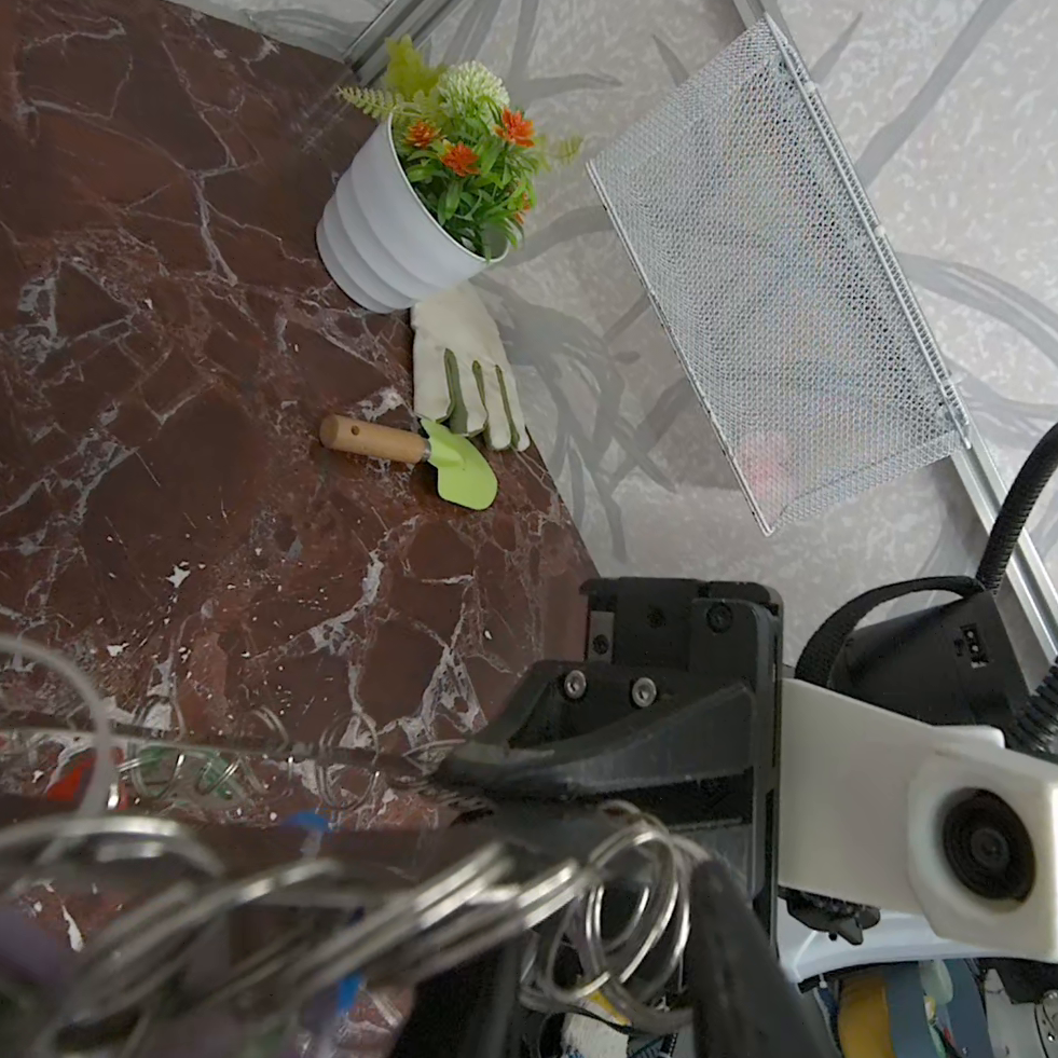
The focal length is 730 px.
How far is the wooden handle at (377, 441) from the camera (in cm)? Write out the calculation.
Real size ~ 8.3 cm
Edge pixels: (321, 428), (426, 454)
Apparent size = sqrt((426 - 321)**2 + (454 - 428)**2) = 108 px
Depth = focal length * real size / apparent size = 730 * 8.3 / 108 = 56.1 cm
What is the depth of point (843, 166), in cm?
59.6
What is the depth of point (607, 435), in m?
0.796
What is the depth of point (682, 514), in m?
0.783
